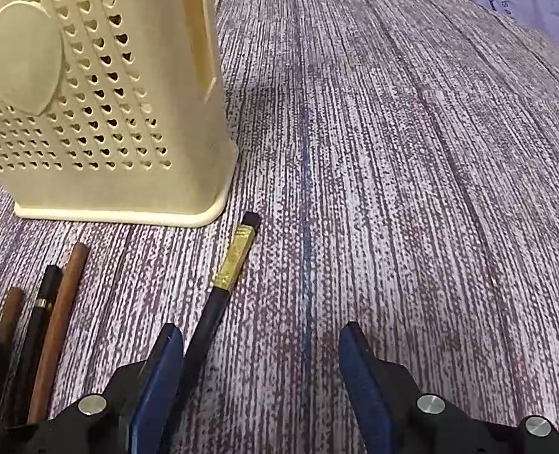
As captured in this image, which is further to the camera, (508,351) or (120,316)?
(120,316)

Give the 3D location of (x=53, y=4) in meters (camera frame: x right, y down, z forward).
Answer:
(-0.071, -0.072, 0.091)

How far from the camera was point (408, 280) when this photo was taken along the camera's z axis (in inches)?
5.99

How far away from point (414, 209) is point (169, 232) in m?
0.118

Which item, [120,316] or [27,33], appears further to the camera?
[120,316]

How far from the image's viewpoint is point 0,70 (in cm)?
11.0

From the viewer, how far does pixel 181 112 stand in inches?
5.27

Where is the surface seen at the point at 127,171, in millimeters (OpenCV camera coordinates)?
(-65, -24, 156)

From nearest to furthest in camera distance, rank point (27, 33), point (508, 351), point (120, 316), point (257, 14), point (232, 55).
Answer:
1. point (27, 33)
2. point (508, 351)
3. point (120, 316)
4. point (232, 55)
5. point (257, 14)

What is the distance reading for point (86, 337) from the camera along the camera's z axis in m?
0.143

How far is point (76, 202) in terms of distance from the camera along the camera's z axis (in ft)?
0.581

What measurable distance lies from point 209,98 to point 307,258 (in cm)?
7.9

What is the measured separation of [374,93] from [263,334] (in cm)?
17.9

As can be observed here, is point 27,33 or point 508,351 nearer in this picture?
point 27,33

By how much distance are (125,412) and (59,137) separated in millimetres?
121

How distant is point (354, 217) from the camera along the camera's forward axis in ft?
0.575

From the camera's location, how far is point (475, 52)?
0.952 feet

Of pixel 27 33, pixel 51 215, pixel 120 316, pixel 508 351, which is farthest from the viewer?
pixel 51 215

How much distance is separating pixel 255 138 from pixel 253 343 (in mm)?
122

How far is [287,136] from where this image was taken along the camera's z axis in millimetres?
217

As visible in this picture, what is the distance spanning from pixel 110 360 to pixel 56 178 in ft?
0.304

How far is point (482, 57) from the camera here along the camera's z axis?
28.3 centimetres

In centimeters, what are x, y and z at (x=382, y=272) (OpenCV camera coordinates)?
(4.3, 1.9, 15.6)
